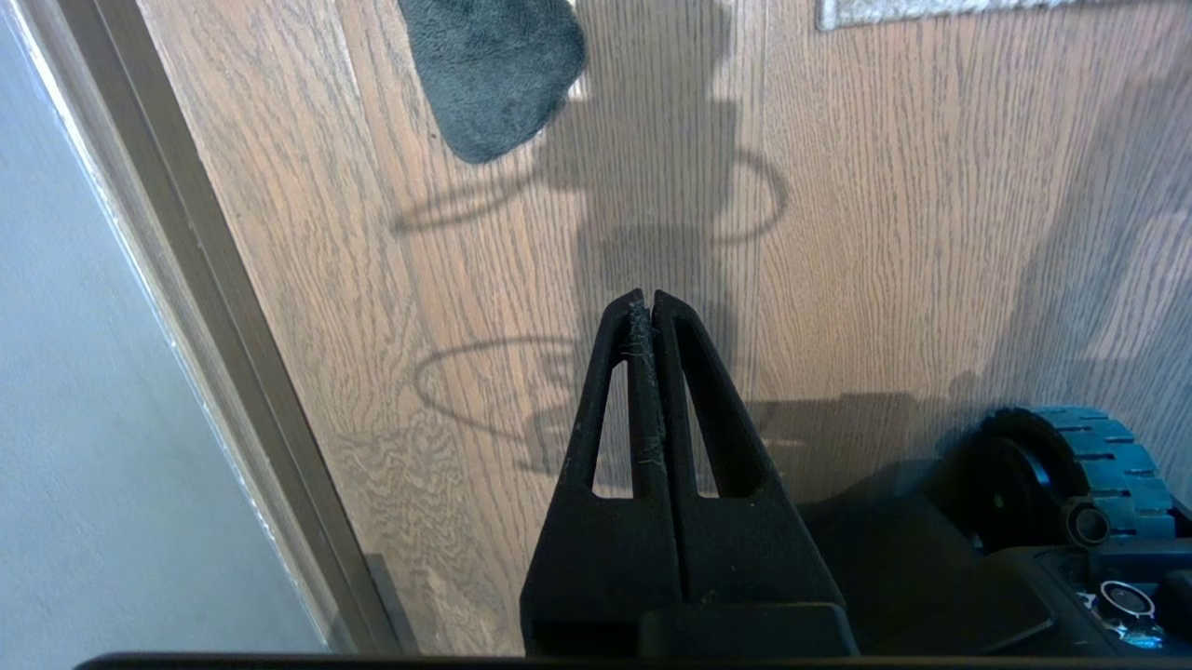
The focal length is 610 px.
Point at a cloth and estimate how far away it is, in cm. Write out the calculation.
Location: (493, 69)
Opposite edges: (420, 82), (574, 82)
Apparent span = 574 - 420 = 154 px
Physical span ~ 8.9 cm
Distance = focal length * physical span / apparent span = 610 * 8.9 / 154 = 35.3 cm
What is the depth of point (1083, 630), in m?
0.29
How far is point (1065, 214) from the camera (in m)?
0.42
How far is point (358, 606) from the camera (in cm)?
57.5
